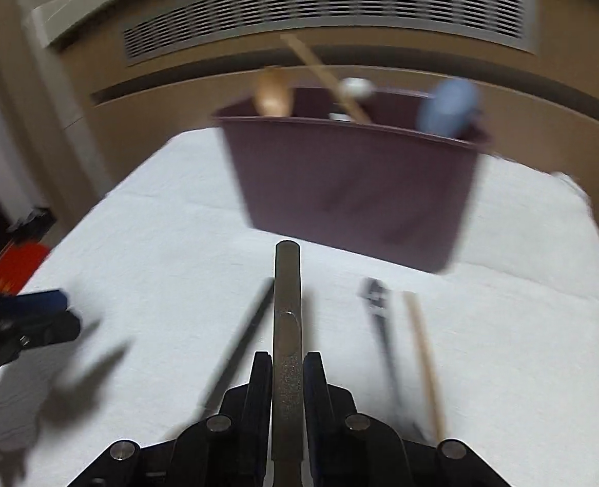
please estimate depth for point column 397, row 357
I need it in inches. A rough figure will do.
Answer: 7 inches or so.
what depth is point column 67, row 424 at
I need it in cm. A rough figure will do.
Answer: It's about 15 centimeters away.
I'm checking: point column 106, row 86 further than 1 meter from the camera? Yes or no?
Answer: no
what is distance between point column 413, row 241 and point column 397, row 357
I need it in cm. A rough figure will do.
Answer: I get 8 centimeters.
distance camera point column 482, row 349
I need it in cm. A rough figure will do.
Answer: 17 centimeters, roughly.
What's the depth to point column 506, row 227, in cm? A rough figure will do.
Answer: 24 centimeters or so.
